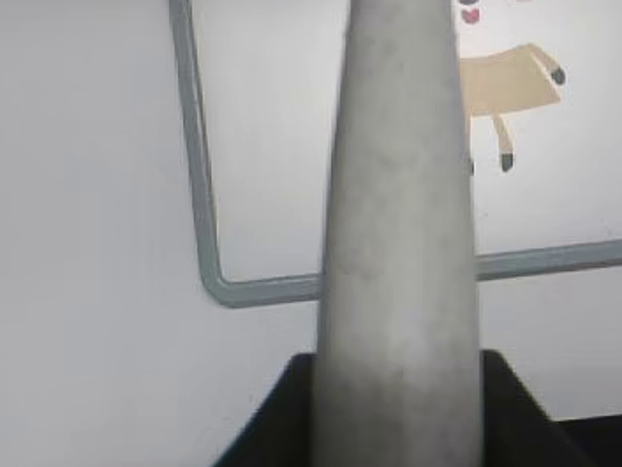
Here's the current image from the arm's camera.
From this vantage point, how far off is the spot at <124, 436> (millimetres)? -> Looks like 334 millimetres.
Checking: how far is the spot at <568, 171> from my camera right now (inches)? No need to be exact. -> I'd say 13 inches.
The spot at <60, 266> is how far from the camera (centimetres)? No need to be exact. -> I'd estimate 34 centimetres.
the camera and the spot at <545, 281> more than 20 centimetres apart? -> yes
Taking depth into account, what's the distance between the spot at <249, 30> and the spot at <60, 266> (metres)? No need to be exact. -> Best guess: 0.11 metres.
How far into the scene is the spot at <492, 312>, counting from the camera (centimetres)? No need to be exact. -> It's about 33 centimetres away.
